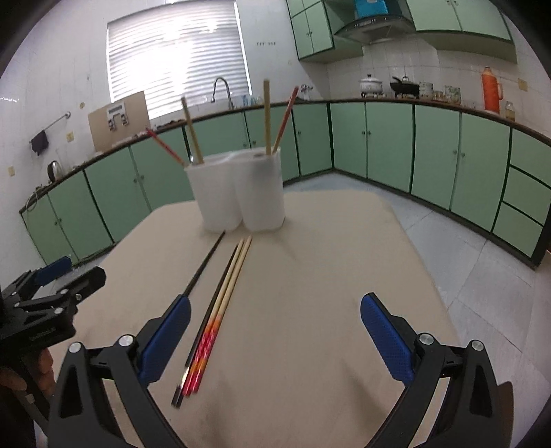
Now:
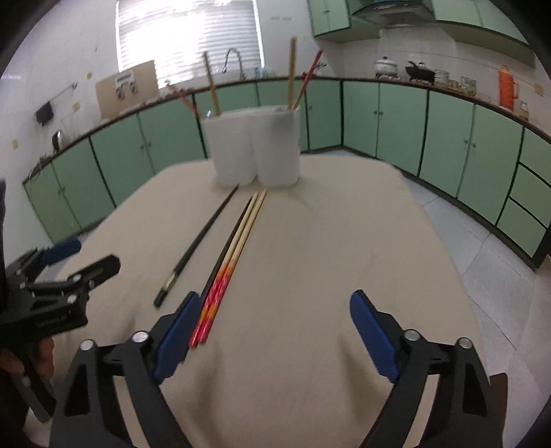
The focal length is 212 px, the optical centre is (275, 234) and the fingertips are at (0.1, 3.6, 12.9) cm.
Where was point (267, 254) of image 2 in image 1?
[252, 306]
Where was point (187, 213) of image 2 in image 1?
[176, 261]
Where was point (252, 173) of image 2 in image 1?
[237, 218]
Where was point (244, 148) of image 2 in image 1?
[227, 194]
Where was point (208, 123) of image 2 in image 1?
[192, 170]
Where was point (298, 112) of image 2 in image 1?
[279, 154]
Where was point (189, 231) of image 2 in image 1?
[179, 282]
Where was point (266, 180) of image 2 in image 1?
[251, 225]
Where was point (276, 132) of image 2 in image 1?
[257, 178]
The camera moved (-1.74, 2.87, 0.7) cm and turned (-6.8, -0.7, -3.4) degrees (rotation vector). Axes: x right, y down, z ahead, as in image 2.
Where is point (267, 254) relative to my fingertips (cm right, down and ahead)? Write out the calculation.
Match in image 1: (252, 306)
Lens distortion: too large to triangulate
Depth ~ 21.1 cm
Right of the camera = (x - centre x) * depth / focal length = (267 - 275) * 21.1 / 212 = -0.8 cm
Down from the camera = (y - centre y) * depth / focal length = (254 - 234) * 21.1 / 212 = 2.0 cm
Offset = (right, down, depth) - fingertips = (-0.8, 2.0, 21.1) - (0.1, 3.6, 12.9) = (-0.9, -1.6, 8.2) cm
Is that point where the fingertips would close? no
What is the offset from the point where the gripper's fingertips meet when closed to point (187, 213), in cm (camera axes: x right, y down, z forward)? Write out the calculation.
Match in image 1: (176, 261)
Lens distortion: too large to triangulate
Depth ~ 29.7 cm
Right of the camera ~ -13.2 cm
Down from the camera ~ -3.2 cm
Offset = (right, down, depth) - fingertips = (-13.2, -3.2, 29.7) - (0.1, 3.6, 12.9) = (-13.3, -6.8, 16.8) cm
Is that point where the fingertips would close? no
